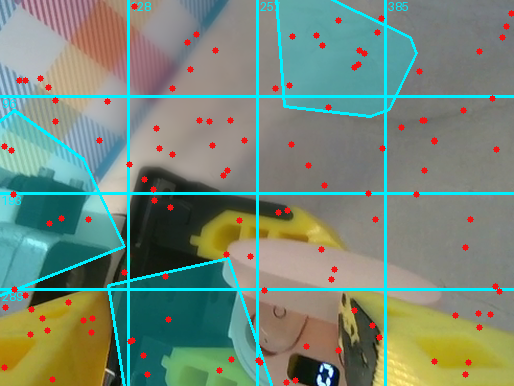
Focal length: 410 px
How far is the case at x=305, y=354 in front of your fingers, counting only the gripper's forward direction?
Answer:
19 mm
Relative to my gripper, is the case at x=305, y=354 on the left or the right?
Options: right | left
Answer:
right
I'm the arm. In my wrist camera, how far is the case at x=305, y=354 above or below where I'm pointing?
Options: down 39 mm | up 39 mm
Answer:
down 39 mm
